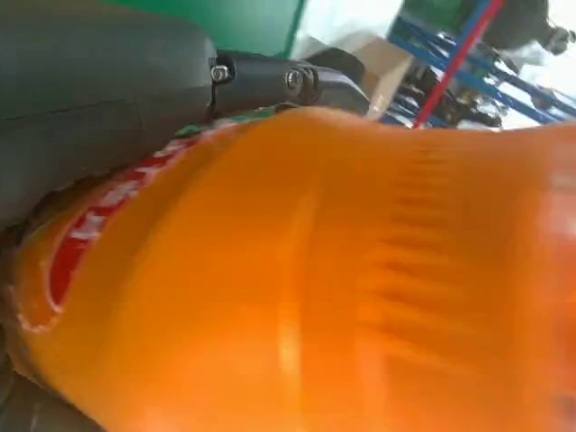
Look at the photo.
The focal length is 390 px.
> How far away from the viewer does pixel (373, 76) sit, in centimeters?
99.2
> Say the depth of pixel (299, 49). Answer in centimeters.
78.1
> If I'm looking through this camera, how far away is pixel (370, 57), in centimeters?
102.4
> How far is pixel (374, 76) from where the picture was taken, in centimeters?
99.1
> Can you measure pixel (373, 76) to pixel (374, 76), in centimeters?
0.5
